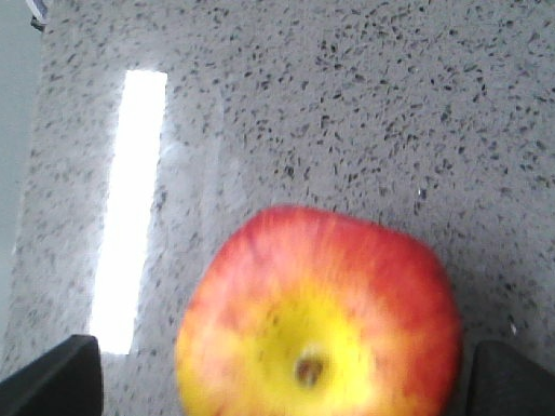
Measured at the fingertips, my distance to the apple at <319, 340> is 1.2 cm.
